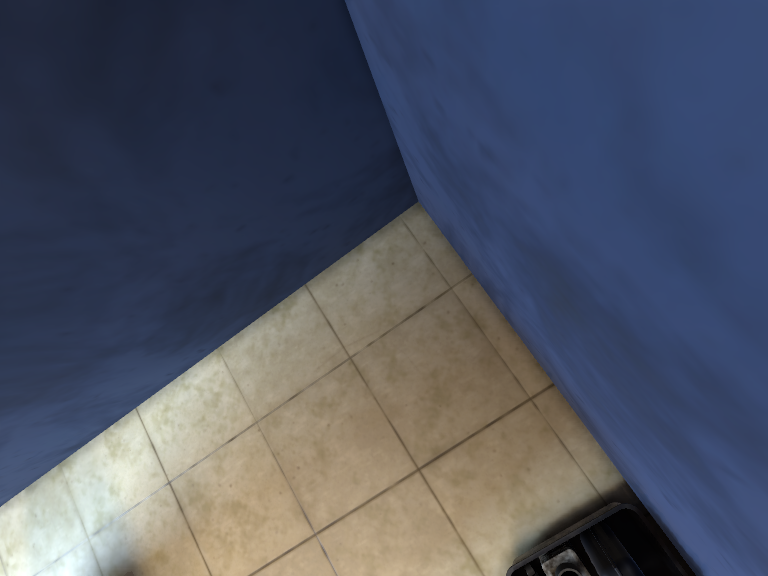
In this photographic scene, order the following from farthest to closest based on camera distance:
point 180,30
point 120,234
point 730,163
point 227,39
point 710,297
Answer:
point 120,234 > point 227,39 > point 180,30 > point 710,297 > point 730,163

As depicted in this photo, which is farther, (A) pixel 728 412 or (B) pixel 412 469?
(B) pixel 412 469

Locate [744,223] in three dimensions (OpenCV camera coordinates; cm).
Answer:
(15.0, -2.7, 15.4)

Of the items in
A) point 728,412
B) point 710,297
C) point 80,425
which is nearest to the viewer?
point 710,297

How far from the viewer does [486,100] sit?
11.72 inches

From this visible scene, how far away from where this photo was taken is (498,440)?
1.094 metres

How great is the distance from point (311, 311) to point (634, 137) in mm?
1161

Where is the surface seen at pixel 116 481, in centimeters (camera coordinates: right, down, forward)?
(-98.2, 71.0, 135.8)

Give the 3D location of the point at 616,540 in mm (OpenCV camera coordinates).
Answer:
(569, 618, 905)

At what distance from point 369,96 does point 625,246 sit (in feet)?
1.830

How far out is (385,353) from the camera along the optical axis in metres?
1.197

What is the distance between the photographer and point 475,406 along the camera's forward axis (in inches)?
44.04

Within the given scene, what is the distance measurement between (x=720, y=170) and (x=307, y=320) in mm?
1199

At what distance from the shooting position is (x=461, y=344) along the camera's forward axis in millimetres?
1148

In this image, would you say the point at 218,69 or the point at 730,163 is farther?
the point at 218,69

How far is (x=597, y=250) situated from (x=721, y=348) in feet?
0.329

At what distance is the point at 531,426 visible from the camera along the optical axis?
107.9cm

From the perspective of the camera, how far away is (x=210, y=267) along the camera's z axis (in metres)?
0.850

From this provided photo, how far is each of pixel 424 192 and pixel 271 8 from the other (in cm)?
58.4

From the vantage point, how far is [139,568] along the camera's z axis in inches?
51.08

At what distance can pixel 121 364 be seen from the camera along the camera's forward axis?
3.312 feet

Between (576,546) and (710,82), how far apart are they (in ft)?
4.108

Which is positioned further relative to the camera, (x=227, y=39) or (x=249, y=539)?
(x=249, y=539)
